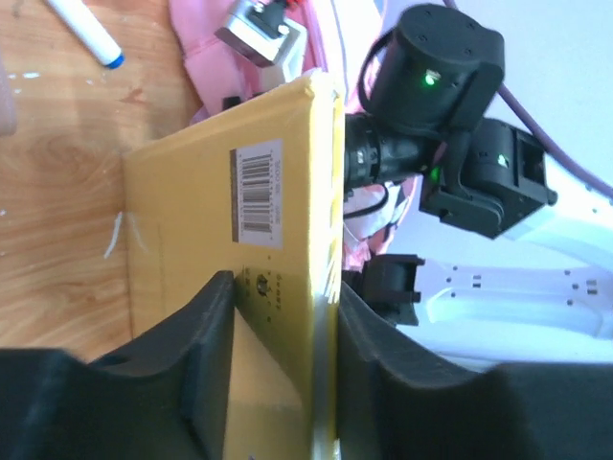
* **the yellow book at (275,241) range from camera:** 11.7 cm
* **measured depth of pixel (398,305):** 48.6 cm
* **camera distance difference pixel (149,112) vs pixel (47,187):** 7.2 cm
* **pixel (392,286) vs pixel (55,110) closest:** pixel (55,110)
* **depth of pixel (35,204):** 22.5 cm
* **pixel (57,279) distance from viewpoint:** 23.8 cm
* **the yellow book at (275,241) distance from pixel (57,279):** 18.6 cm
